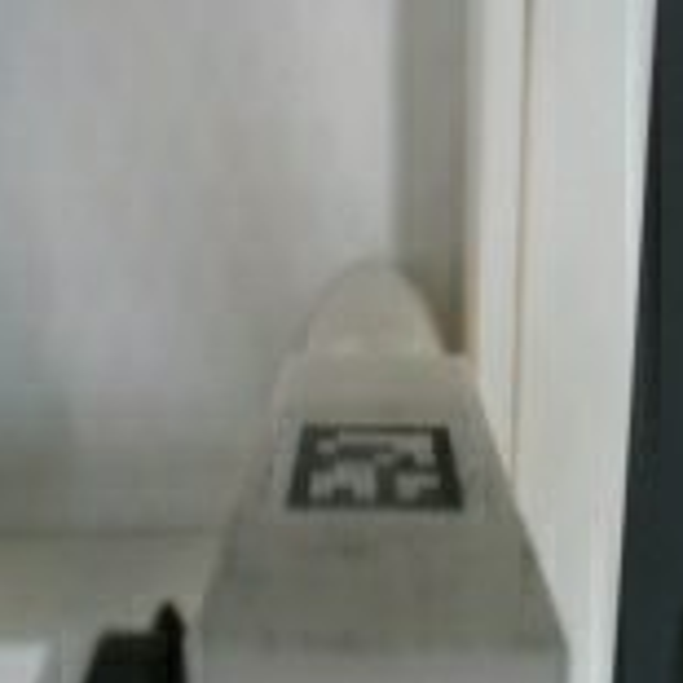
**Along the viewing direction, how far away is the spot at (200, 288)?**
0.156 meters

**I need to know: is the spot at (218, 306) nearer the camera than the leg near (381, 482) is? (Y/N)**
N

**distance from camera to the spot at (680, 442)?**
0.161 meters

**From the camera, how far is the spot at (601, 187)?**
0.122 meters

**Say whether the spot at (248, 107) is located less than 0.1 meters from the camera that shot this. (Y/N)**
N

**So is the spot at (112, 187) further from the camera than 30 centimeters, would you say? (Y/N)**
N

